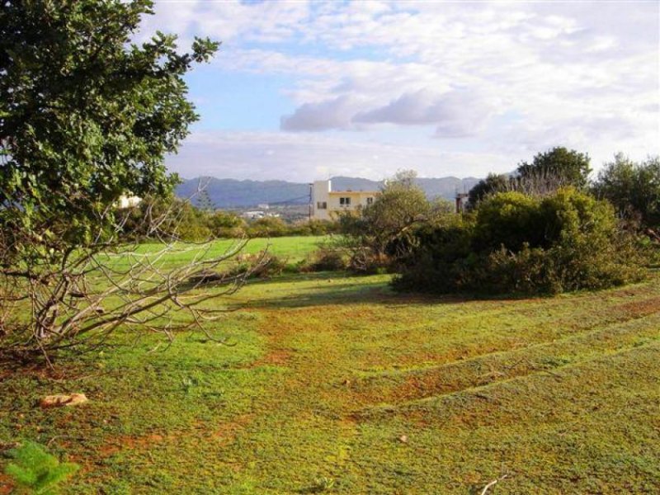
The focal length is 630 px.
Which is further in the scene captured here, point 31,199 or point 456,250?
point 456,250

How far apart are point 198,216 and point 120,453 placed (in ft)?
92.7

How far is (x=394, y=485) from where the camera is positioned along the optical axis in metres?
4.68

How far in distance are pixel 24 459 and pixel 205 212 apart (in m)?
31.3

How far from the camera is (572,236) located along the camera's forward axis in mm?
13680

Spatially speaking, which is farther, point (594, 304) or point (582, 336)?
point (594, 304)

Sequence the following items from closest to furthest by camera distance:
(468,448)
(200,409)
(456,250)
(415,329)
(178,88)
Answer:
(468,448)
(200,409)
(178,88)
(415,329)
(456,250)

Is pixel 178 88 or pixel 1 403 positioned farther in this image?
pixel 178 88

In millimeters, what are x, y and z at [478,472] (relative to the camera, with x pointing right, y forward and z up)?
(1144, 4859, -1726)

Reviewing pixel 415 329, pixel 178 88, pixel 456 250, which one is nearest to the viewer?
pixel 178 88

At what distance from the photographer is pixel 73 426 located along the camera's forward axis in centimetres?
584

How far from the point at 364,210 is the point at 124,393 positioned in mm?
13496

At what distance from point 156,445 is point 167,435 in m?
0.24

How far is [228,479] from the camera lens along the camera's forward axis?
4797mm

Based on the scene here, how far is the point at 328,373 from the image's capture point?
25.3ft

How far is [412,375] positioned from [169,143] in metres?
4.64

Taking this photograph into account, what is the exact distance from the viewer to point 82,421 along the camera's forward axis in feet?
19.6

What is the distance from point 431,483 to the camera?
15.4 feet

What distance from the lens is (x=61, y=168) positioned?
688 cm

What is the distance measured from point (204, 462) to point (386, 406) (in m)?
2.10

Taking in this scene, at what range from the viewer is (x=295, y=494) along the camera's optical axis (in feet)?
14.9

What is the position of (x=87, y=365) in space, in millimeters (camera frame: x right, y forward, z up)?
(-3009, 7863, -1461)

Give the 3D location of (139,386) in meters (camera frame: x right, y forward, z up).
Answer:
(-2.12, 7.04, -1.55)
